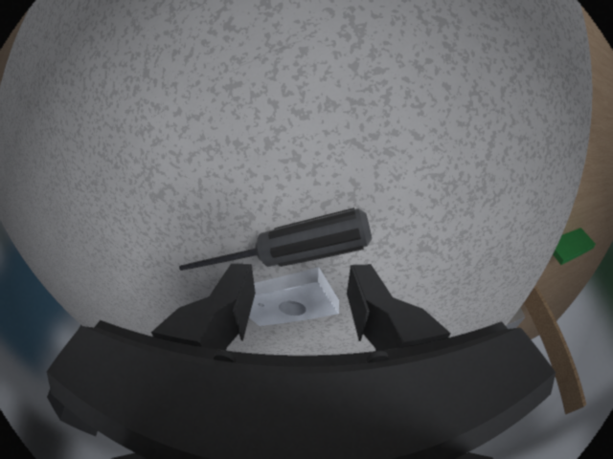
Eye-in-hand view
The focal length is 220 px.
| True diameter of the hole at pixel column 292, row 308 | 1.9 cm |
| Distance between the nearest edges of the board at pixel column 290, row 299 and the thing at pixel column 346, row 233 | 2.0 cm |
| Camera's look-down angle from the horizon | 53 degrees |
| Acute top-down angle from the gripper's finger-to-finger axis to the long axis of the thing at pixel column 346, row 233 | 21 degrees |
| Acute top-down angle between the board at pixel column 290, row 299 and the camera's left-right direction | 25 degrees |
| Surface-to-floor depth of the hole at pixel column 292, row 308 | 1.1 cm |
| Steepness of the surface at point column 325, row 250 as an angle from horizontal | 8 degrees |
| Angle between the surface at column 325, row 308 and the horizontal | 0 degrees |
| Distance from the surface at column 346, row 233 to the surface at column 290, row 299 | 6.9 cm |
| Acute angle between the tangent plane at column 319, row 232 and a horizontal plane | 53 degrees |
